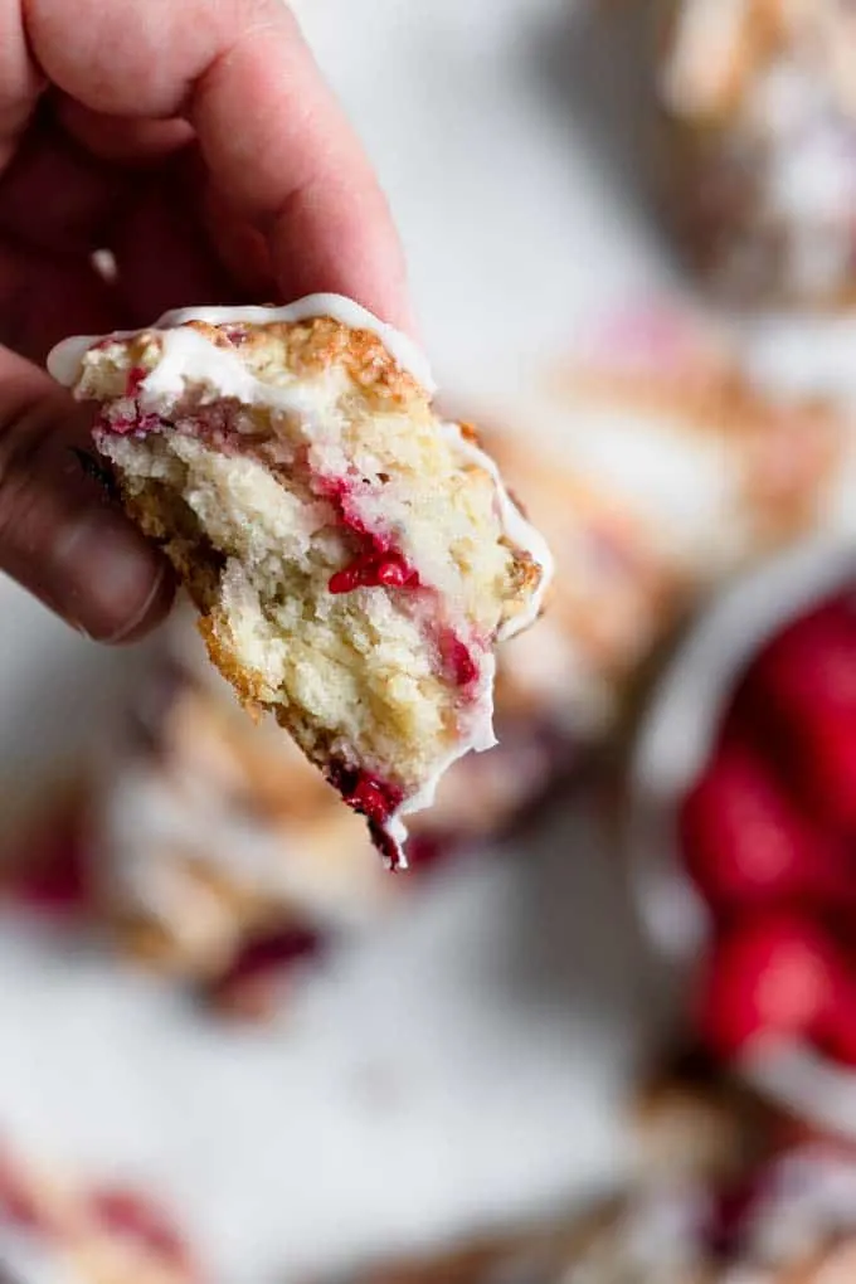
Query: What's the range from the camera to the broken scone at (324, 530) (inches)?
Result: 9.2 in
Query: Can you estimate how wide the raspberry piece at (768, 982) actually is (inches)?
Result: 0.7 in
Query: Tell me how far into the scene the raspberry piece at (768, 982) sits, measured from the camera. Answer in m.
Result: 0.348 m
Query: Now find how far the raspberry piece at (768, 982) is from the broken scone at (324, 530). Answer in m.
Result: 0.143 m
